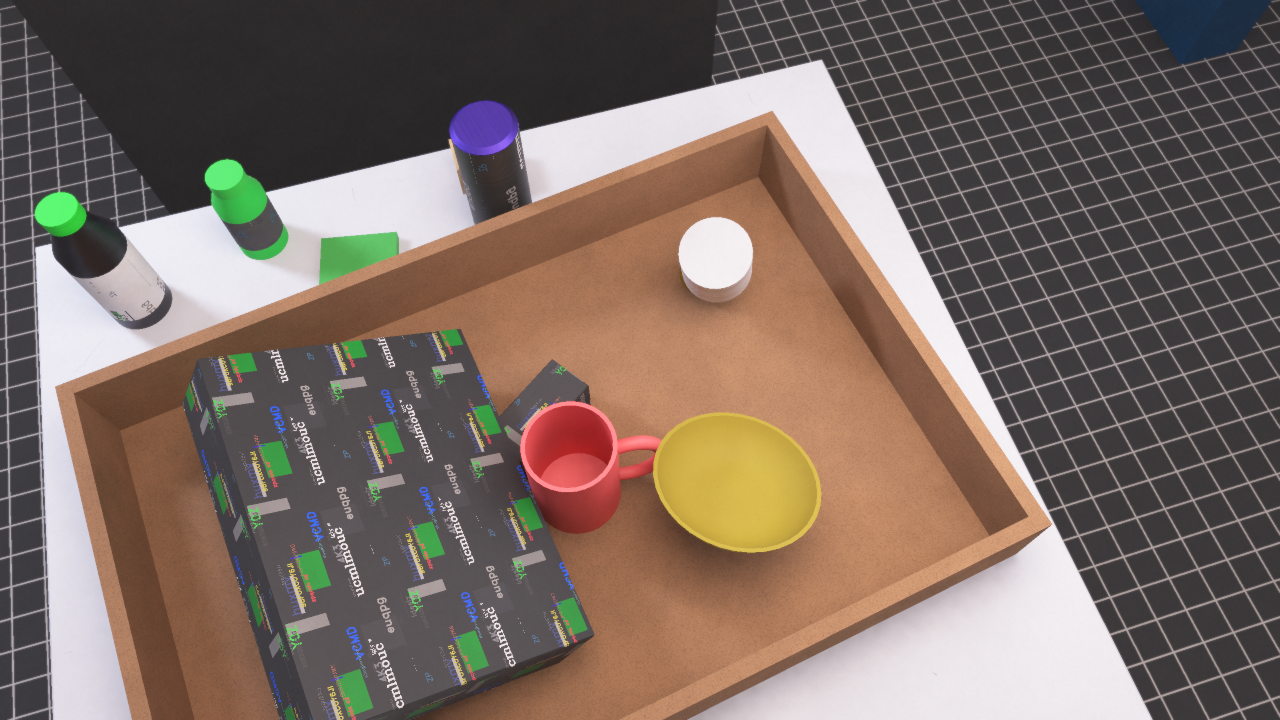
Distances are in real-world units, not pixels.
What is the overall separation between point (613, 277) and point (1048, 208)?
106.0cm

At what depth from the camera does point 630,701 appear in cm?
70.4

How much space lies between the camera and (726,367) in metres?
0.819

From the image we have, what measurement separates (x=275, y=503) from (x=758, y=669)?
12.67 inches

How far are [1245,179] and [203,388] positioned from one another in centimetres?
167.4

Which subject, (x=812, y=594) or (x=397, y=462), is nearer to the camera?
(x=397, y=462)

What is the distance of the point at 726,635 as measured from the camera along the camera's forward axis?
0.724 metres

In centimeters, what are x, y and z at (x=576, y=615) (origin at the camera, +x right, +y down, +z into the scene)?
(-4.3, 17.3, 67.8)

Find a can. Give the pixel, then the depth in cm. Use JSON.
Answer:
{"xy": [490, 159], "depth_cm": 76.5}

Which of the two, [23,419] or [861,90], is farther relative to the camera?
[861,90]

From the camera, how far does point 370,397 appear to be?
0.692 m

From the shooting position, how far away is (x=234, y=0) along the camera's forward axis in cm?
107.6

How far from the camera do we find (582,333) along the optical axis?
834mm

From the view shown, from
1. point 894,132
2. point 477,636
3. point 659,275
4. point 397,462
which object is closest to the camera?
point 477,636

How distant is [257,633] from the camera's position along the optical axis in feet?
2.024

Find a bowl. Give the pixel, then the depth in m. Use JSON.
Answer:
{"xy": [737, 482], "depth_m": 0.725}

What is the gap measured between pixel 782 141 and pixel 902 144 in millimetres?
946

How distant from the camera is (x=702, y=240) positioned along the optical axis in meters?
0.773

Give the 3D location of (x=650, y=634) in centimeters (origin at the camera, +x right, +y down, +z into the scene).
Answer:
(0.8, 19.9, 72.4)
